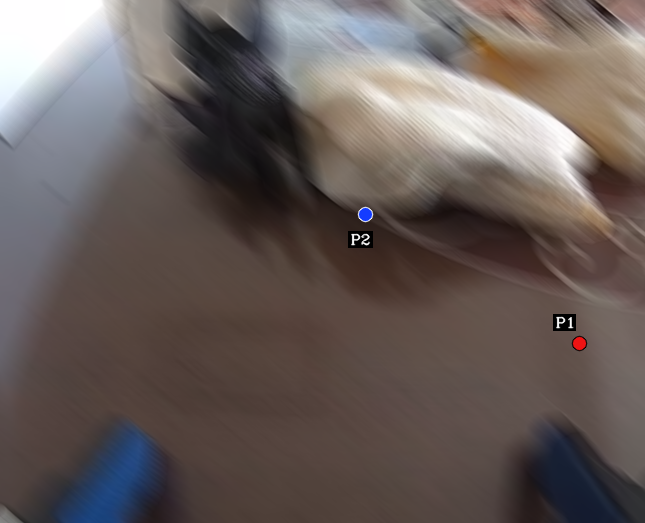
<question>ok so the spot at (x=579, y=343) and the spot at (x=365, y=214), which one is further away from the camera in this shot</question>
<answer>The spot at (x=365, y=214).</answer>
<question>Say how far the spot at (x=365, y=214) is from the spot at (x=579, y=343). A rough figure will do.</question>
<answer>8 centimeters.</answer>
